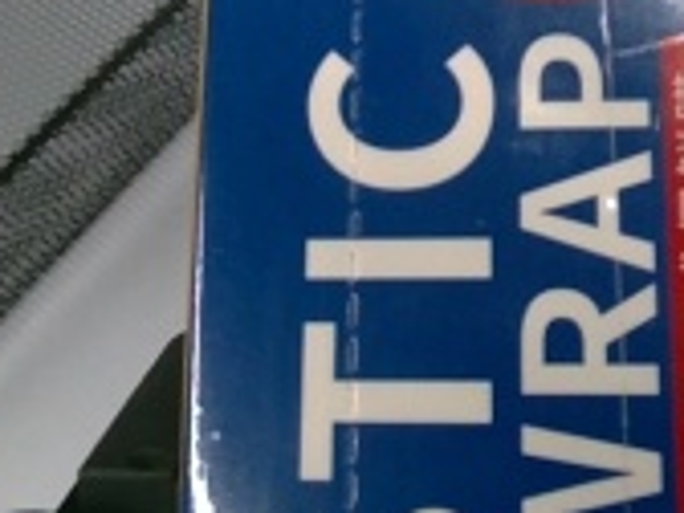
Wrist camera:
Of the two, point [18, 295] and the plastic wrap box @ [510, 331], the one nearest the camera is the plastic wrap box @ [510, 331].
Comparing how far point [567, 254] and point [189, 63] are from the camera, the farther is point [189, 63].
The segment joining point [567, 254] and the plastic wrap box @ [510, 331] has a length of 0.7 cm.
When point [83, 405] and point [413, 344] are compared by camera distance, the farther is point [83, 405].
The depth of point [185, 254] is 26.6 cm.
